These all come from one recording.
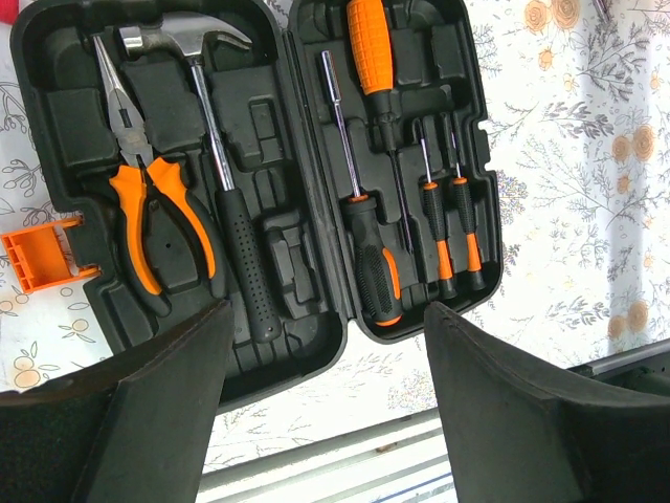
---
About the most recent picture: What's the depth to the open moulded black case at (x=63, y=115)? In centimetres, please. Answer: 21.5 cm
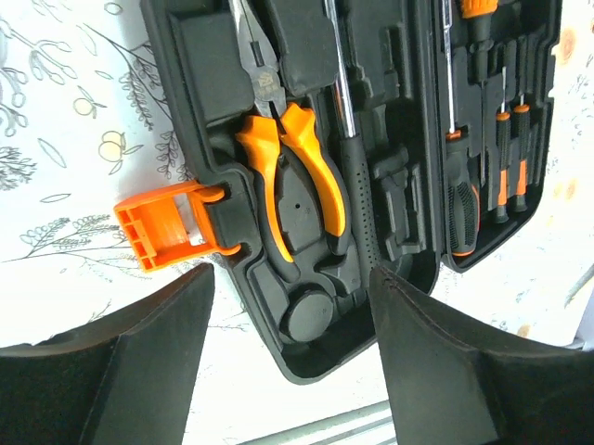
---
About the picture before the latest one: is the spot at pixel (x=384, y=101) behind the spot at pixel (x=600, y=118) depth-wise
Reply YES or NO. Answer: NO
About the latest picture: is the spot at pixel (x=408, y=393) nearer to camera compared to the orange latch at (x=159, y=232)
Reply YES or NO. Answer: YES
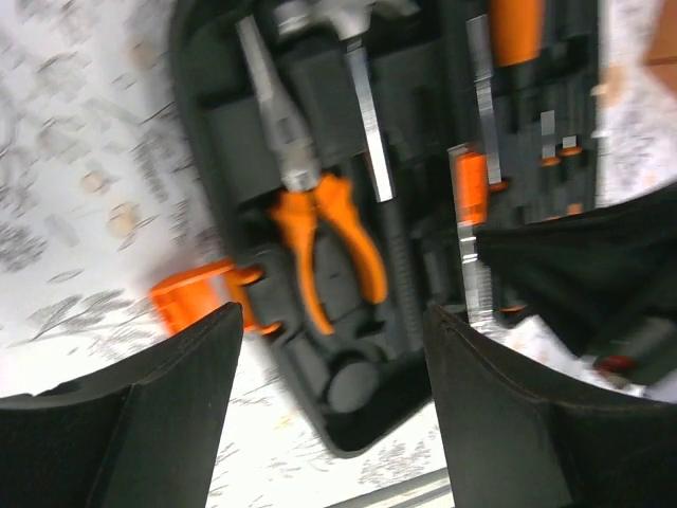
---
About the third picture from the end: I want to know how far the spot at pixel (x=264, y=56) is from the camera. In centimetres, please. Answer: 25.7 cm
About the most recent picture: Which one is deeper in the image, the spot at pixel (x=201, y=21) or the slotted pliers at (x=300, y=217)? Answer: The slotted pliers at (x=300, y=217)
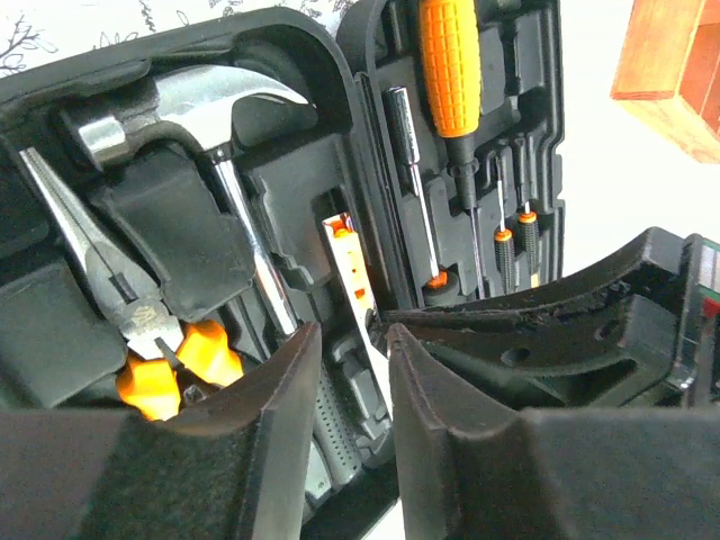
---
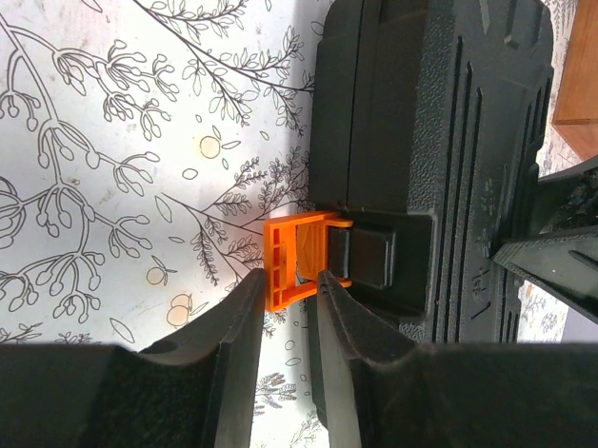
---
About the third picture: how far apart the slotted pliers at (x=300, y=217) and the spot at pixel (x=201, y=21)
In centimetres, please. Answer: 8.7 cm
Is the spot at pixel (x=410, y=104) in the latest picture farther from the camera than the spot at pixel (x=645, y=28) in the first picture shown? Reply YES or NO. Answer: NO
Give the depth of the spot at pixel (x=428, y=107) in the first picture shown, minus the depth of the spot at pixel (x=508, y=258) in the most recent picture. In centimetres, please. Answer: 12.4 cm
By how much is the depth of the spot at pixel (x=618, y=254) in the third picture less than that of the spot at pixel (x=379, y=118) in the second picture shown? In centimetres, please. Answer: 4.4 cm
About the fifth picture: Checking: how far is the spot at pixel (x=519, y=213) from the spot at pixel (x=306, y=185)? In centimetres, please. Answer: 12.7 cm
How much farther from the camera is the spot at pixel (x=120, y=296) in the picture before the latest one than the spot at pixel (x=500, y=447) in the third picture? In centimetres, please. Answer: 5.4 cm
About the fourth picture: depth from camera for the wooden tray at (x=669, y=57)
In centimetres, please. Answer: 32.4 cm
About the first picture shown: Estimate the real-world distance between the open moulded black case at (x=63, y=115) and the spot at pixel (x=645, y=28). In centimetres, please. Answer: 54.9 cm
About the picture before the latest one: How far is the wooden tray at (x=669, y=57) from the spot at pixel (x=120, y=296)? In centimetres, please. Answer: 39.8 cm
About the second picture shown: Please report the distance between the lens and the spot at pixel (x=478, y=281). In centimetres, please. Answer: 37.9 cm
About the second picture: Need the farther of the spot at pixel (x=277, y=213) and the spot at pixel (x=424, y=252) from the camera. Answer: The spot at pixel (x=424, y=252)
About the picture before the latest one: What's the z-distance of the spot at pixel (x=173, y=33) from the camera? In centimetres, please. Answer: 11.3 cm
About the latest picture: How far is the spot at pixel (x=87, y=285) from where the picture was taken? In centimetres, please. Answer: 12.4 cm
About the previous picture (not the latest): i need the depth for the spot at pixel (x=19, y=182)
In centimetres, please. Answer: 12.0 cm
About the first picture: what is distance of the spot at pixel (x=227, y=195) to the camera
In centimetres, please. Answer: 25.8 cm
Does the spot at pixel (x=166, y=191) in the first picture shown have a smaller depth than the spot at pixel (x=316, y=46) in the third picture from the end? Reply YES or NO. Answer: NO
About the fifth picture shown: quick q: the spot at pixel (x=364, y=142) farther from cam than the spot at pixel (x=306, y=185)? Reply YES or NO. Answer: NO
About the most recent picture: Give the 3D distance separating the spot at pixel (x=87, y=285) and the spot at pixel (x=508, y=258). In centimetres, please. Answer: 19.6 cm
